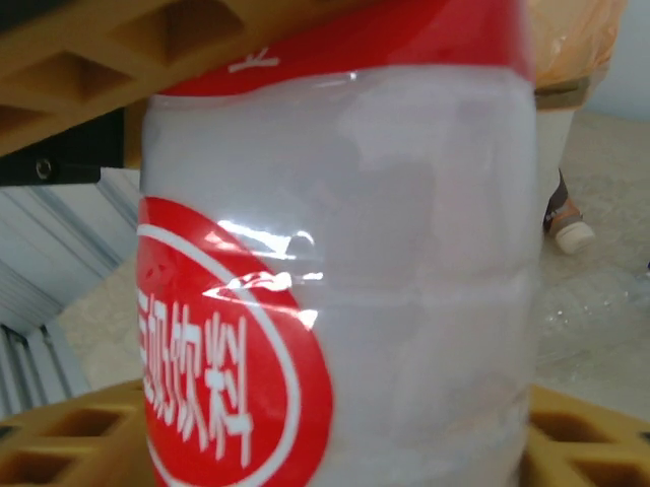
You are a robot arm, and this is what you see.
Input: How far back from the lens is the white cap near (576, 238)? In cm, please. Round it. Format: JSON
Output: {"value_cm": 40}
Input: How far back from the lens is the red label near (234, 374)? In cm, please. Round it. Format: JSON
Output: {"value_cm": 5}
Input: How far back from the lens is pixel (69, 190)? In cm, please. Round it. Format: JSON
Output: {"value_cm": 59}
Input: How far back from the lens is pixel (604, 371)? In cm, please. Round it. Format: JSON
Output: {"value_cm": 34}
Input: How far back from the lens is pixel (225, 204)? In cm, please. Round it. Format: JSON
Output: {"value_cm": 5}
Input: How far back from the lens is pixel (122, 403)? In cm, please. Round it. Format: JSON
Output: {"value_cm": 7}
